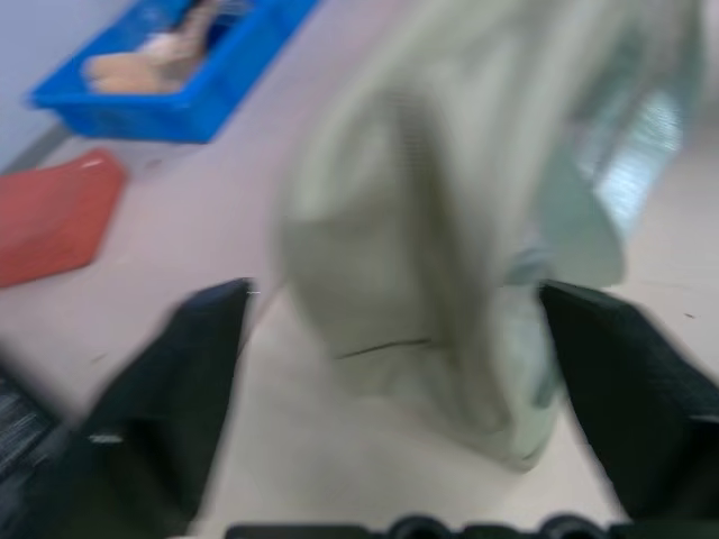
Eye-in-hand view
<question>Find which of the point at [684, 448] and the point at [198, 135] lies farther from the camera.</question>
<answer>point at [198, 135]</answer>
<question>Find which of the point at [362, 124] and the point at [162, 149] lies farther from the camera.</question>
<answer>point at [162, 149]</answer>
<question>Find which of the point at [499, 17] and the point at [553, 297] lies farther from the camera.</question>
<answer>point at [499, 17]</answer>
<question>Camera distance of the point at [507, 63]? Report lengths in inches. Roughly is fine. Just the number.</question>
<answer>5</answer>
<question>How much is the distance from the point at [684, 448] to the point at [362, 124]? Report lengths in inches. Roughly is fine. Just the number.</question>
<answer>3</answer>
